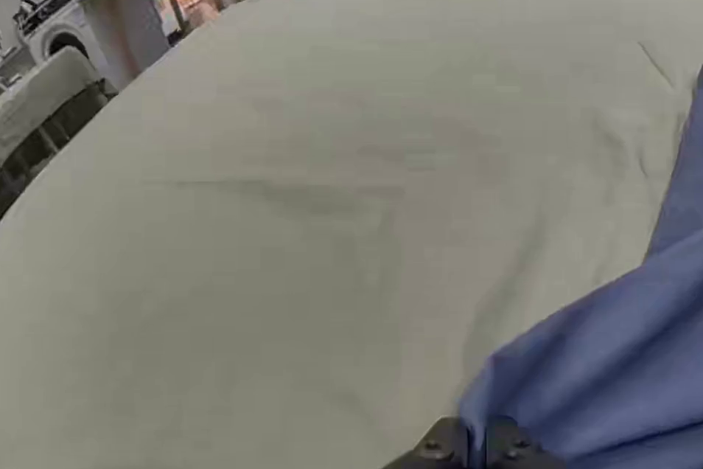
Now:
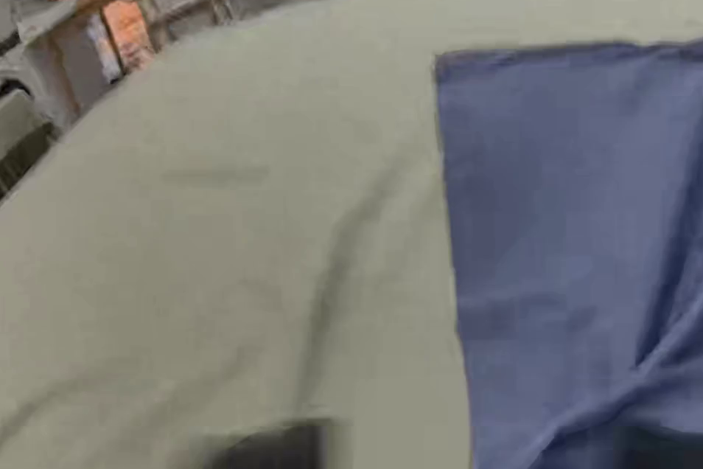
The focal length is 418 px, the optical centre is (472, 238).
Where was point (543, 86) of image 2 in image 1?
[695, 117]
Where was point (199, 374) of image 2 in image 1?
out of view
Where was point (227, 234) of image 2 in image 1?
[284, 298]
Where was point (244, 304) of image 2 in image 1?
[311, 425]
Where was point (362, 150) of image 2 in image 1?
[469, 187]
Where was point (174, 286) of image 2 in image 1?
[213, 368]
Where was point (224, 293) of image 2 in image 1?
[282, 399]
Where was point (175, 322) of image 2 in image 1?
[217, 429]
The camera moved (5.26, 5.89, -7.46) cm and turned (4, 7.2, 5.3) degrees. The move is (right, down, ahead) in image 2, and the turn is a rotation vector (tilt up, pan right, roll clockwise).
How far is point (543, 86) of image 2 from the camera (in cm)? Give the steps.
In image 1: (695, 117)
Lens distortion: too large to triangulate
Depth by eye: about 36.6 cm
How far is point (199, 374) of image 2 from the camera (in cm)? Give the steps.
In image 1: out of view, so can't triangulate
Depth by eye: about 18.3 cm
